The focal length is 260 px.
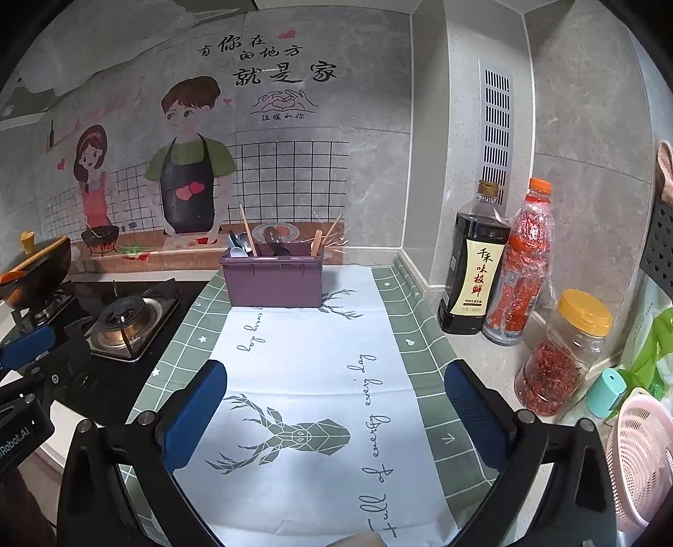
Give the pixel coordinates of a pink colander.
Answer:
(644, 459)

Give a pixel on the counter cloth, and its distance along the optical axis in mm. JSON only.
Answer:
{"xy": [320, 379], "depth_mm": 341}

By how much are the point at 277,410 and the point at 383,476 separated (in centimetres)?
15.1

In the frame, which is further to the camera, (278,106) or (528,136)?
(278,106)

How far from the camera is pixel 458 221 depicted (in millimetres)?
373

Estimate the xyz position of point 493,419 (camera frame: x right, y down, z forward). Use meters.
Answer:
(0.053, 0.044, 0.066)

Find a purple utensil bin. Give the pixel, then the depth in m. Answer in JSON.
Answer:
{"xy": [272, 279], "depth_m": 0.459}

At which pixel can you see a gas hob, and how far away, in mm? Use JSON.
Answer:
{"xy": [126, 324], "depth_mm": 356}

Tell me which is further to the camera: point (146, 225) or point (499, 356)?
point (146, 225)

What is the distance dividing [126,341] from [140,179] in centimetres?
47.0

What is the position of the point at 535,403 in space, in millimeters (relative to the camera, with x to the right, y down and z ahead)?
(279, 163, 252)

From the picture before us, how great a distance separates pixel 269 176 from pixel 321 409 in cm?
49.4

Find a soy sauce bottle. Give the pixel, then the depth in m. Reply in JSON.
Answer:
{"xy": [473, 269], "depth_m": 0.367}

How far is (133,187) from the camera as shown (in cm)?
51.5

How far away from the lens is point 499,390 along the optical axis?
30.6 cm

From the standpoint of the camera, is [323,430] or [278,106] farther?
[278,106]

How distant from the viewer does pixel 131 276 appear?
593 mm

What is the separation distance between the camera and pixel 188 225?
1.922 ft

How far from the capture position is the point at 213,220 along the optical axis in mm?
585

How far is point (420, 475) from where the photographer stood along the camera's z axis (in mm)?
211

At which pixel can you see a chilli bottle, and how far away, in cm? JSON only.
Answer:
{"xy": [520, 269], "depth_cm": 33.0}

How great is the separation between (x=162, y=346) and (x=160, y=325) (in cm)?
6.0

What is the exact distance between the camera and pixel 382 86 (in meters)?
0.450
